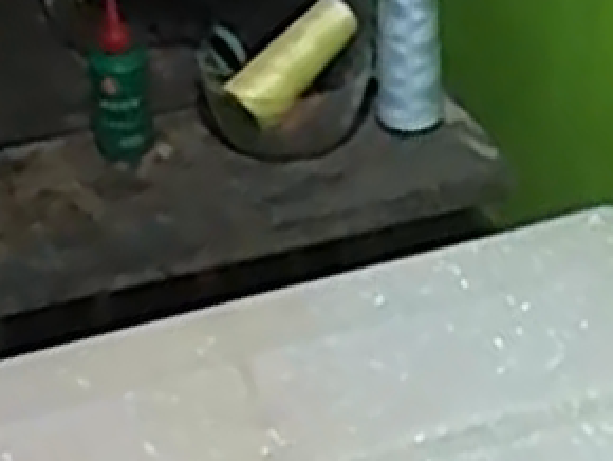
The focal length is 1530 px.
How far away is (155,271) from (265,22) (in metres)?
0.19

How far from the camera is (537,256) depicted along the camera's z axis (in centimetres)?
93.9

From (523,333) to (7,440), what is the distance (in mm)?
298

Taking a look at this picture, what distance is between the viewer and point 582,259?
932mm

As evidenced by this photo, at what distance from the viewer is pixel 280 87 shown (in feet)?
3.40

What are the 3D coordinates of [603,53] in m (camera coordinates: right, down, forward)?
(0.188, -0.111, 0.986)

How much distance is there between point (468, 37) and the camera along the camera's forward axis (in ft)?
3.69

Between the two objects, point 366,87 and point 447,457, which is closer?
point 447,457

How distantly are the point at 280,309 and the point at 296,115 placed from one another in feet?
0.58

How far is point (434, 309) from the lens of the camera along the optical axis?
90.1 cm

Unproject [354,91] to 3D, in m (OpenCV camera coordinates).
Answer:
(0.032, -0.093, 1.041)

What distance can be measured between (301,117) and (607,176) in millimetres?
205

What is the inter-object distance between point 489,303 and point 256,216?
180mm

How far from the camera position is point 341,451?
2.674ft

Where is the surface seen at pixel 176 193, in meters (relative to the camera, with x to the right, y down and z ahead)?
(-0.086, -0.024, 1.014)

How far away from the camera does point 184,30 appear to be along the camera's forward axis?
1167 millimetres

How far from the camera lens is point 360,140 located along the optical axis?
1.05m

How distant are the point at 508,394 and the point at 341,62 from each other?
0.30m

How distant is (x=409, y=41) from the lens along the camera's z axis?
1036 mm

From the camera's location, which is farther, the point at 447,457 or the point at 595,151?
the point at 595,151
